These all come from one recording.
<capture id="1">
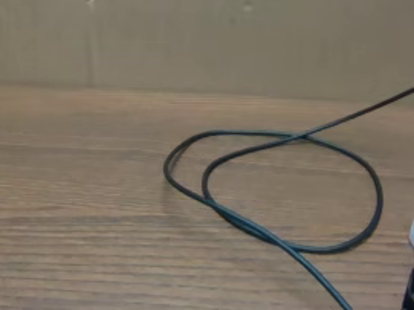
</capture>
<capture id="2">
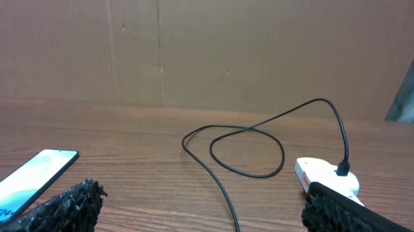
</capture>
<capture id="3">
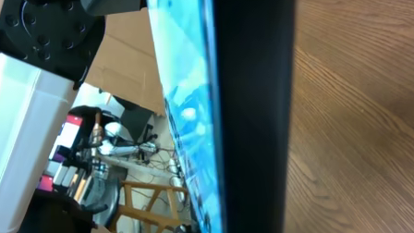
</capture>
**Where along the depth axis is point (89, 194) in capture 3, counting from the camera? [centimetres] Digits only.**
222.9

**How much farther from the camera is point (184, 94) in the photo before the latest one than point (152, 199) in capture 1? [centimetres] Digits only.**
19.4

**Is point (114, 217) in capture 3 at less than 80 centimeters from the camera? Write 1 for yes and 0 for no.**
0

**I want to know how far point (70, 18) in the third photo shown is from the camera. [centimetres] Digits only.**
19.3

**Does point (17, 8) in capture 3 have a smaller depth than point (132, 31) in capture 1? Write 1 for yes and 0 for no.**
1

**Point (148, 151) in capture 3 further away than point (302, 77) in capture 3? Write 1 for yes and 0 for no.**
1

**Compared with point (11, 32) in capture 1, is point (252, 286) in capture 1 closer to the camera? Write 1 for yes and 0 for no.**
1

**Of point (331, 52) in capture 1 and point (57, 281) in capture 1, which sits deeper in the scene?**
point (331, 52) in capture 1

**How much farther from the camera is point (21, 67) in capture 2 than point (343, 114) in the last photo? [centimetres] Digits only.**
10.9

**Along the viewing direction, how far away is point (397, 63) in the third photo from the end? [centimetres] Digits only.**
60.3

